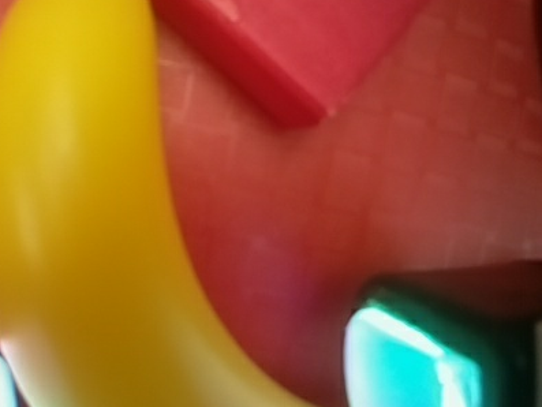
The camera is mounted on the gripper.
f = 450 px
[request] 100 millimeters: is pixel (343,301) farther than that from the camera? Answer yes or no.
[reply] no
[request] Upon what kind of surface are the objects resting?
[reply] A reddish surface with a woven-looking pattern.
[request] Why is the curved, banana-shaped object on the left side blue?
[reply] The curved, banana-shaped object is yellow rather than blue.
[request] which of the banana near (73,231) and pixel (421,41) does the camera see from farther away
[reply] pixel (421,41)
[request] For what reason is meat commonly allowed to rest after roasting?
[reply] Resting allows the juices to redistribute, so that less liquid is lost when the meat is carved.
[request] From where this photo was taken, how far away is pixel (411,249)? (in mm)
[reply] 81 millimeters
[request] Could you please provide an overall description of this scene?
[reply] This is a close, somewhat blurred view of several objects on a reddish, textured surface. A smooth, curved yellow object resembling a banana occupies the left side, and a red block with flat faces is at the top. At the lower right is a dark object with a bright turquoise face.
